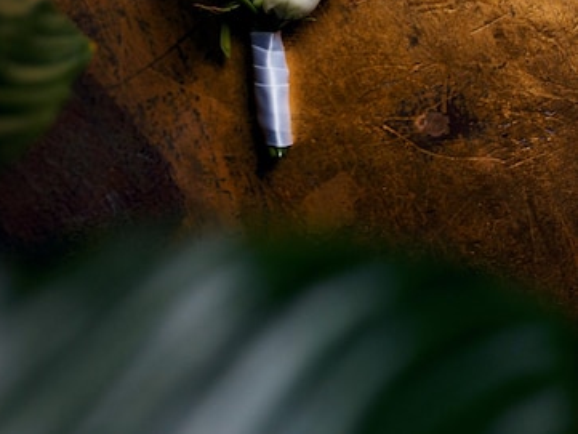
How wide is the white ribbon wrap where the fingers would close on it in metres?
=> 0.011
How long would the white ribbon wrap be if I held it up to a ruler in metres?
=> 0.042
